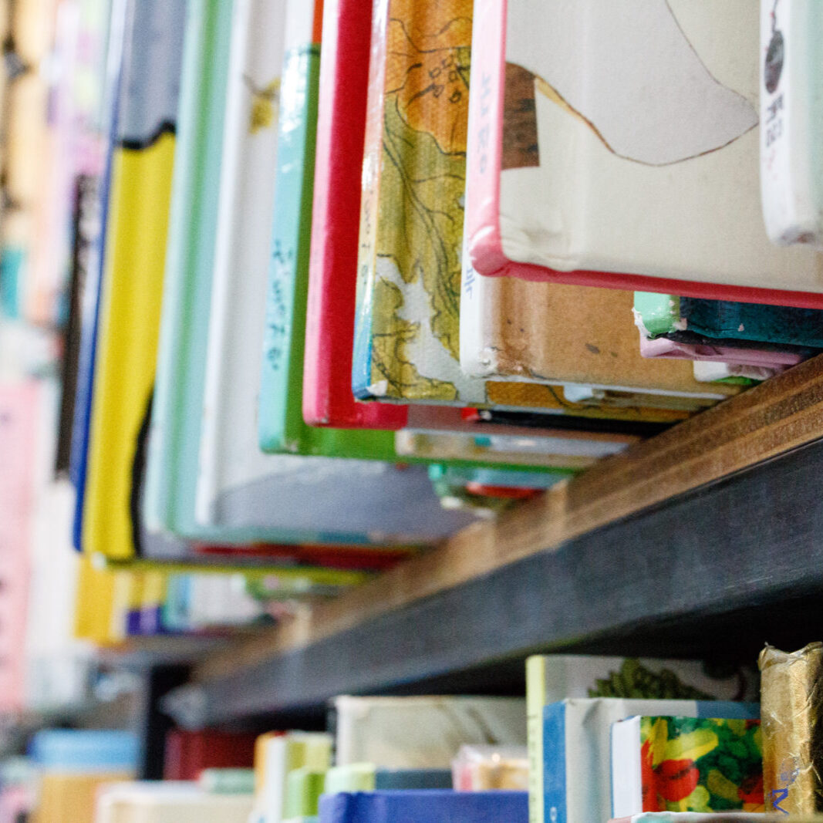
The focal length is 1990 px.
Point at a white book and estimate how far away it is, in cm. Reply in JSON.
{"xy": [421, 729], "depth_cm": 100.1}
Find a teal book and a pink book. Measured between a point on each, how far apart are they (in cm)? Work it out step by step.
Teal book: pixel (746, 322), depth ≈ 64.6 cm
Pink book: pixel (718, 354), depth ≈ 66.3 cm
Difference across the image ≈ 1.3 cm
Depth difference = 66.3 - 64.6 = 1.7 cm
Total distance = sqrt(difference across the image^2 + depth difference^2) = sqrt(1.3^2 + 1.7^2) = 2.1 cm
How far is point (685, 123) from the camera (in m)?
0.609
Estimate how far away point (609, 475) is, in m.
0.842
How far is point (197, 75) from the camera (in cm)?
108.3
